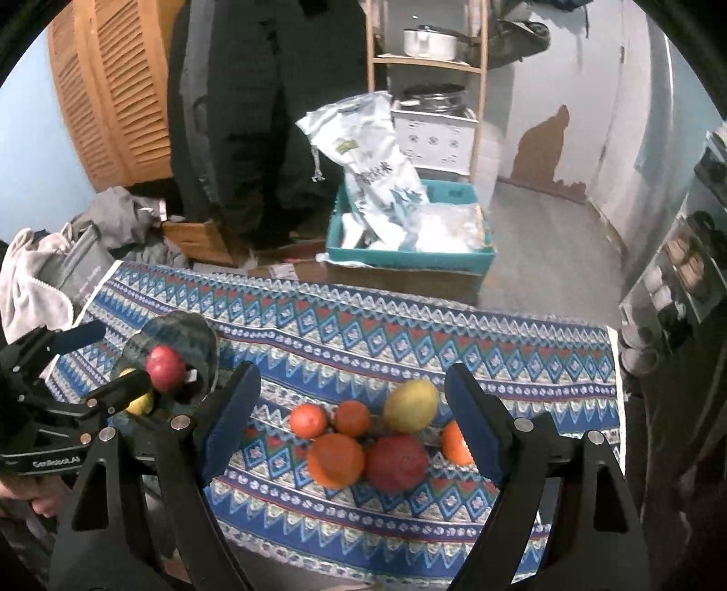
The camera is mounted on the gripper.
[INFO] 3D distance between the spot at pixel [501, 197] and the spot at pixel [382, 473]: 1.477 meters
[INFO] the spot at pixel [552, 398] distance from lens: 0.316 meters
[INFO] the spot at pixel [523, 288] range from camera: 0.909 meters
[INFO] the spot at pixel [501, 197] z distance from camera: 1.291 meters
[INFO] the spot at pixel [382, 473] distance from viewpoint: 0.250 meters
[INFO] camera distance difference the spot at pixel [200, 251] vs the spot at pixel [296, 108]: 0.483 meters
[INFO] true distance the spot at pixel [296, 108] to the spot at pixel [552, 398]: 0.719 meters
[INFO] camera range to the spot at pixel [223, 250]: 0.953 meters
